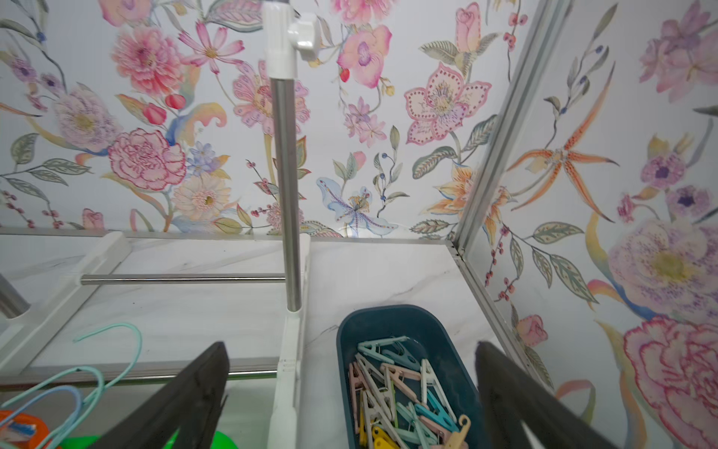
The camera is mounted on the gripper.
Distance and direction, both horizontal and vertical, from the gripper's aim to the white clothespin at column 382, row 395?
4.0 centimeters right / 25.5 centimeters down
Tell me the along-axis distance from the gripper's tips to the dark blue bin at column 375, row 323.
22.4 centimeters
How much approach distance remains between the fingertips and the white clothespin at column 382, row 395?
13.3 centimeters
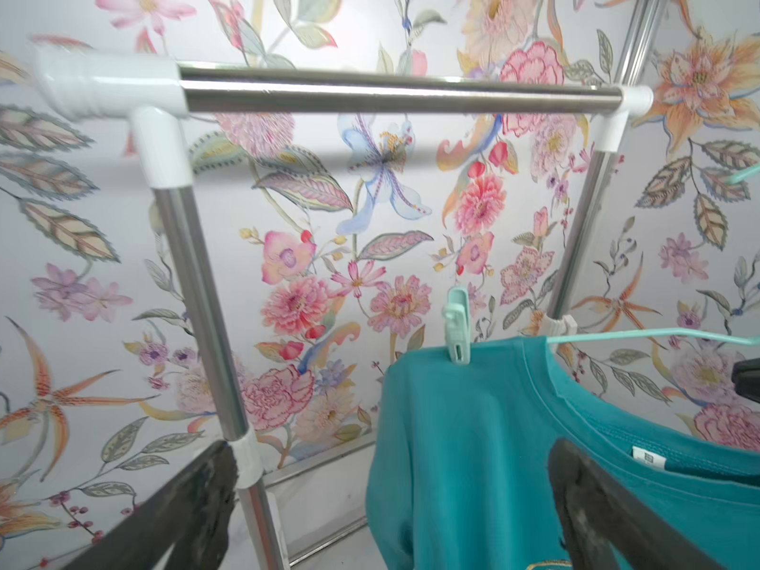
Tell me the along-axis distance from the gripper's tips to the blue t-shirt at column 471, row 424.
9.1 centimeters
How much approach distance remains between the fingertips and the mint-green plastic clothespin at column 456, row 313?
11.1 centimeters
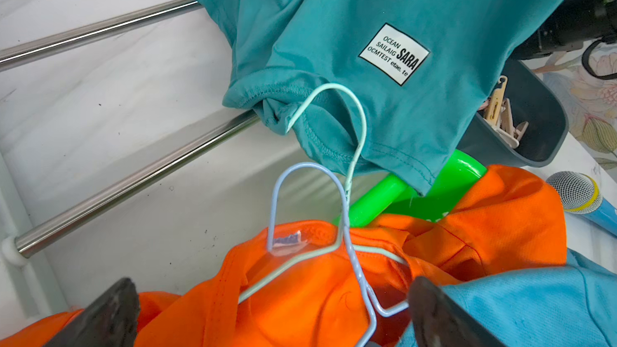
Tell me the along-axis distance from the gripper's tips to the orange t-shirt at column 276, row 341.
2.3 centimeters
